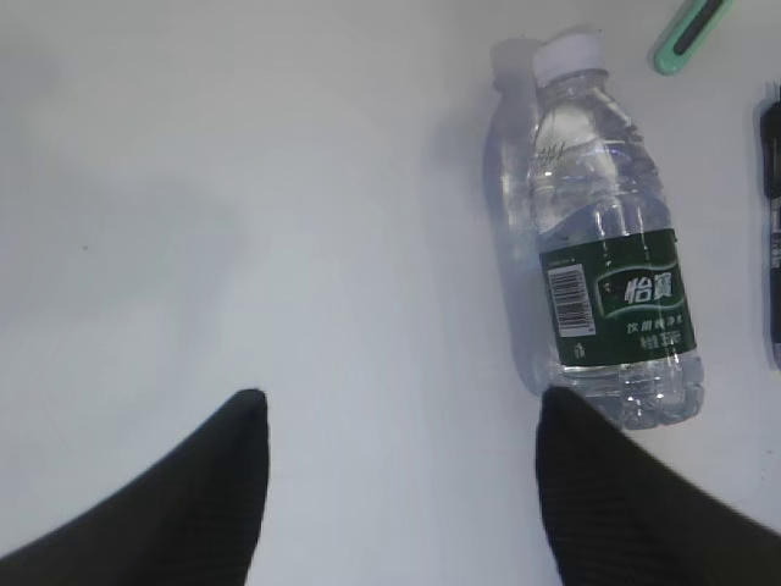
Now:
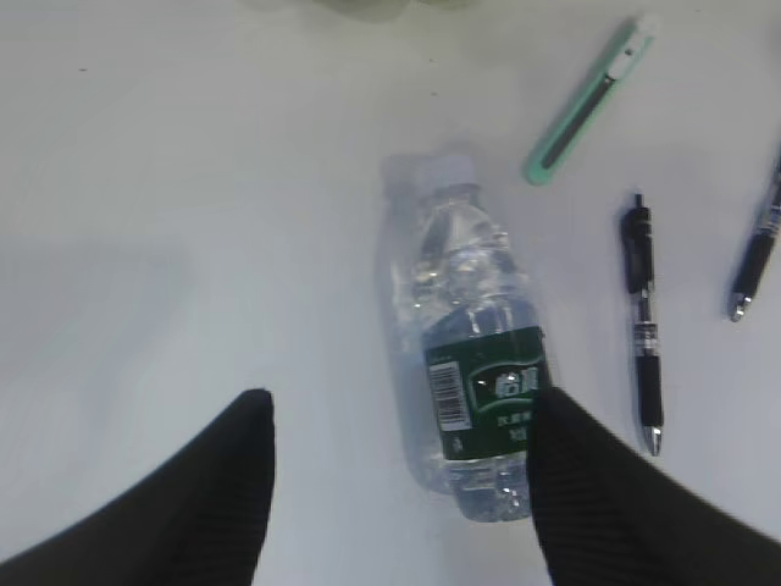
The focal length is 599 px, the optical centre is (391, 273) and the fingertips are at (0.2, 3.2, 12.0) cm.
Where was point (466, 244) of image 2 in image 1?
[591, 139]
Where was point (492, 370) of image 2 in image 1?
[621, 274]
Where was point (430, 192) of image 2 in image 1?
[548, 79]
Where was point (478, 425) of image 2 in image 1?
[605, 331]
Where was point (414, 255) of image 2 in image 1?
[529, 152]
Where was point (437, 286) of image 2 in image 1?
[555, 186]
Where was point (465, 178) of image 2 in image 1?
[590, 63]
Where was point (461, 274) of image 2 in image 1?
[585, 172]
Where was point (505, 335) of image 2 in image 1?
[636, 237]
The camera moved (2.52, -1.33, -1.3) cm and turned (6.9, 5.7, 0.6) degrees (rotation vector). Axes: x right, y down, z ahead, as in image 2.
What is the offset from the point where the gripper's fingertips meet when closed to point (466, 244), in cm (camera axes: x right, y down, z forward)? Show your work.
In image 1: (591, 139)
Lens distortion: small
Without the rotation = (591, 139) rotated by (-6.9, -5.7, -0.6) degrees = (523, 214)
Parallax in x = 523 - 466 = 57 px
Pixels from centre = 523 - 391 = 132 px
Depth = (focal length * move right - pixels from centre * move ahead) / parallax = (599 * 2.52 - 132 * (-1.3)) / 57 = (1509.48 - (-171.6)) / 57 = 1681.08 / 57 = 29.5 cm
Right of the camera = (x - centre x) * depth / focal length = (466 - 391) * 29.5 / 599 = 3.7 cm
Down from the camera = (y - centre y) * depth / focal length = (244 - 273) * 29.5 / 599 = -1.4 cm
From the fingertips = (right, down, depth) - fingertips = (3.7, -1.4, 29.5) - (0.2, 3.2, 12.0) = (3.5, -4.6, 17.5) cm
Would closing now pinch that exact spot? no
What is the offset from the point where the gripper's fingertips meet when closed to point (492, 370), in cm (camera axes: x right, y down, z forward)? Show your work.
In image 1: (621, 274)
Lens distortion: small
Without the rotation = (621, 274) rotated by (-6.9, -5.7, -0.6) degrees = (557, 343)
Parallax in x = 557 - 492 = 65 px
Pixels from centre = 557 - 391 = 166 px
Depth = (focal length * move right - pixels from centre * move ahead) / parallax = (599 * 2.52 - 166 * (-1.3)) / 65 = (1509.48 - (-215.8)) / 65 = 1725.28 / 65 = 26.5 cm
Right of the camera = (x - centre x) * depth / focal length = (492 - 391) * 26.5 / 599 = 4.5 cm
Down from the camera = (y - centre y) * depth / focal length = (370 - 273) * 26.5 / 599 = 4.3 cm
From the fingertips = (right, down, depth) - fingertips = (4.5, 4.3, 26.5) - (0.2, 3.2, 12.0) = (4.3, 1.1, 14.5) cm
Would closing now pinch that exact spot? no
